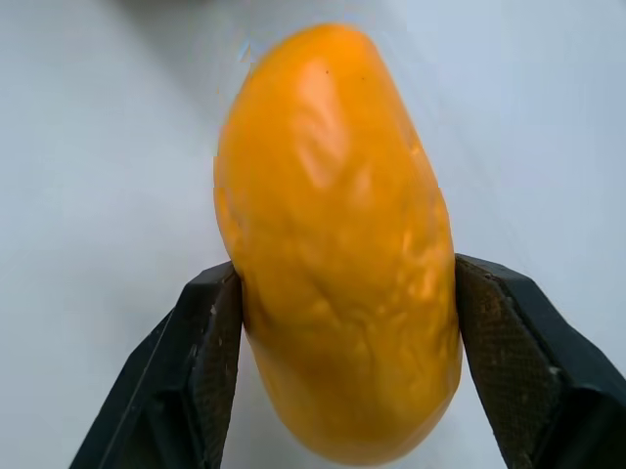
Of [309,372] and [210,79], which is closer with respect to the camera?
[309,372]

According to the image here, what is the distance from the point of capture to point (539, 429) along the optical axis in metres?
0.06

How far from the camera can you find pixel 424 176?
0.08 meters

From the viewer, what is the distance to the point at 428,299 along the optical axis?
77 millimetres

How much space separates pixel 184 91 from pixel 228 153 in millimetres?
91

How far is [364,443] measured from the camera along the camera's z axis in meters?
0.08

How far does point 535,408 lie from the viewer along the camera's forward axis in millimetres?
63

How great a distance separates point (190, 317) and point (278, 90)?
0.147 ft

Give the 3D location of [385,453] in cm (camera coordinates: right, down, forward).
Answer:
(1.7, 4.8, 8.4)

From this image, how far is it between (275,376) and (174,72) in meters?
0.13

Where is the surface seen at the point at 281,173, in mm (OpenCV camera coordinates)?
(-5, -11, 71)

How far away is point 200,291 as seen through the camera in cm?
7.3

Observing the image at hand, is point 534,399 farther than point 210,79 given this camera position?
No

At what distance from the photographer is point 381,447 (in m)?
0.08

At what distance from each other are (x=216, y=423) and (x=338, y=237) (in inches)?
1.59

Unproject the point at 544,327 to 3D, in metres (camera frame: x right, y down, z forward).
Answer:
(0.040, 0.016, 0.064)

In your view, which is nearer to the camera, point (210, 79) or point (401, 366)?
point (401, 366)

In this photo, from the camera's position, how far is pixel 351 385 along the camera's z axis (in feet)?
0.25

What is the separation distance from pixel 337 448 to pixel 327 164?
0.205 feet

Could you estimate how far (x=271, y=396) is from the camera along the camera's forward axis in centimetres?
9.1

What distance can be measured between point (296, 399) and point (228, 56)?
0.468 ft
